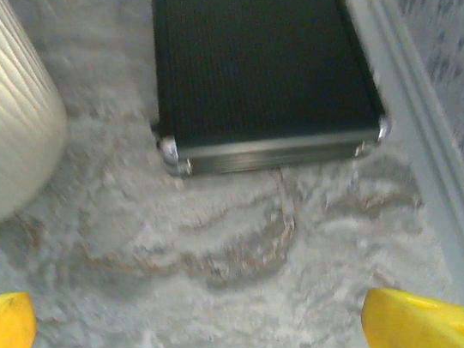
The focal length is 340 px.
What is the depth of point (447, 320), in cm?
7.1
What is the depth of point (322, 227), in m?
0.324
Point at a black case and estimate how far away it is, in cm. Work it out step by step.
Pixel: (267, 85)
Opposite edges: (157, 74), (369, 68)
Size in pixels = √((369 − 157)² + (74 − 68)²) = 212 px
True size ≈ 20.1 cm
Depth = focal length × true size / size in pixels = 340 × 20.1 / 212 = 32.2 cm
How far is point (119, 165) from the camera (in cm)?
35.7
